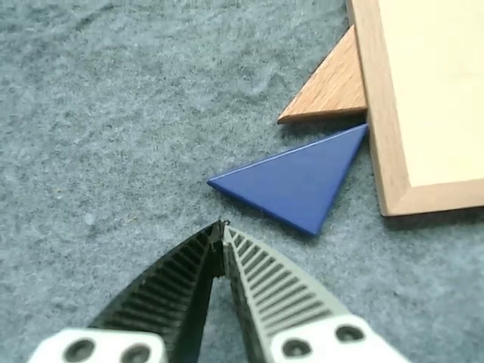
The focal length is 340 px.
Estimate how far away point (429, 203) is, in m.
0.13
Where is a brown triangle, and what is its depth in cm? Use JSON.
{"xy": [333, 83], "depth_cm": 13.2}
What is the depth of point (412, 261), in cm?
12.9
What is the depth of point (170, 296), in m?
0.09
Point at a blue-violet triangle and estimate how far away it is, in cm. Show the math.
Pixel: (299, 182)
Opposite edges: (286, 151), (315, 233)
Apparent span = √((315 - 286)² + (233 - 151)²) = 87 px
True span ≈ 3.3 cm
Depth = focal length × true span / apparent span = 340 × 3.3 / 87 = 12.9 cm
